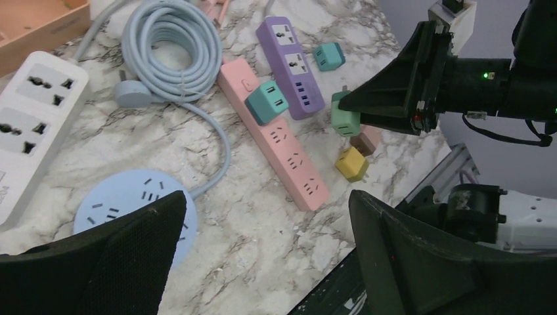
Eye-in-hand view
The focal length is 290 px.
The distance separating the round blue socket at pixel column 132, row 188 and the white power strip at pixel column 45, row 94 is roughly 11.2cm.
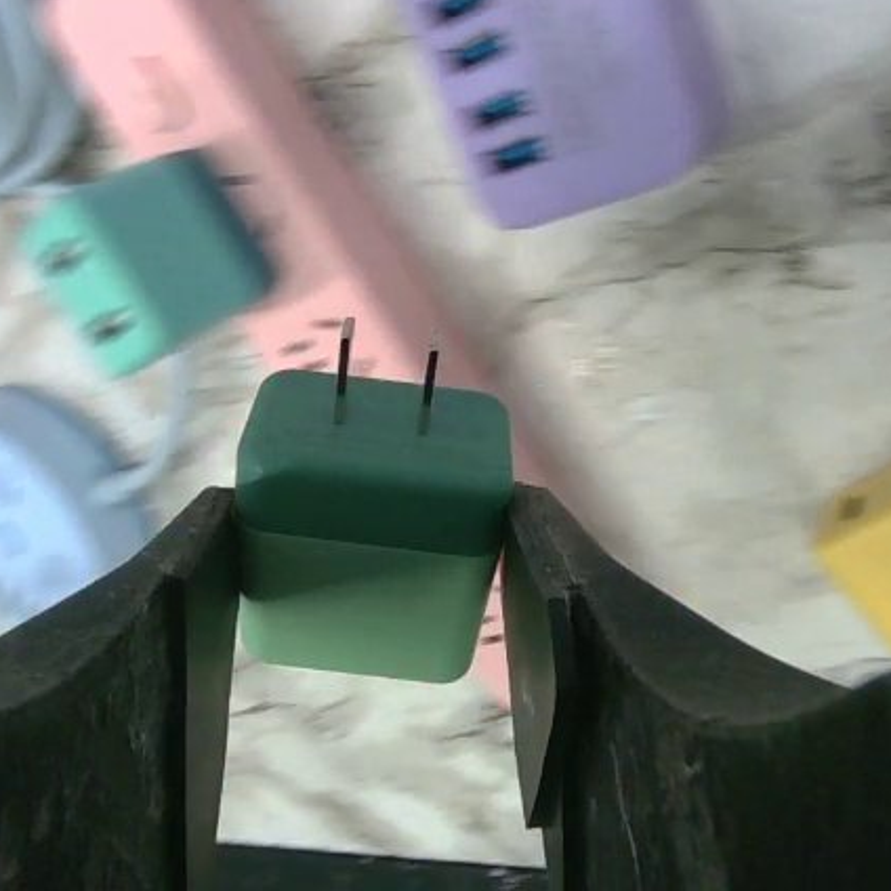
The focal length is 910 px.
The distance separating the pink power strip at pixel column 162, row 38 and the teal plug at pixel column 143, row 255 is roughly 5.8cm.
